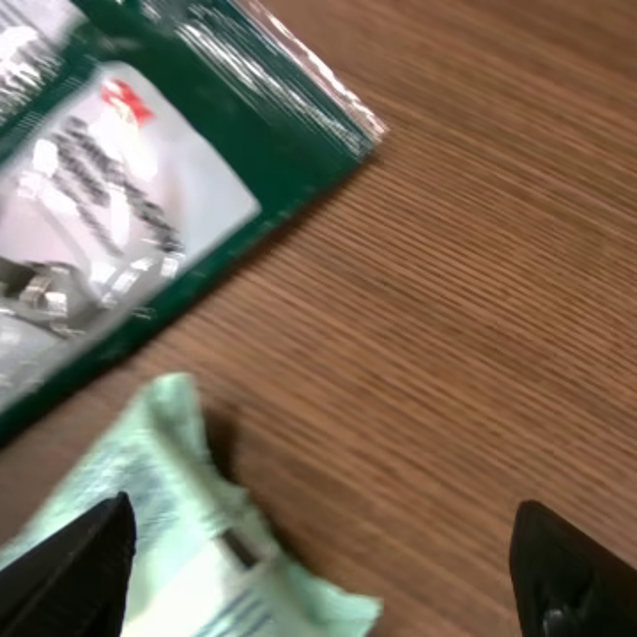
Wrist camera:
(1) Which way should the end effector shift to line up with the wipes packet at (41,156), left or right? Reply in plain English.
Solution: The wipes packet at (41,156)? left.
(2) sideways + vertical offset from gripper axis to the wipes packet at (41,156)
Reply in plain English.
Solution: You'd move 3.2 inches to the left and 1.8 inches up.
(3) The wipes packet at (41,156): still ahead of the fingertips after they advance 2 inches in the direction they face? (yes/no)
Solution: Yes.
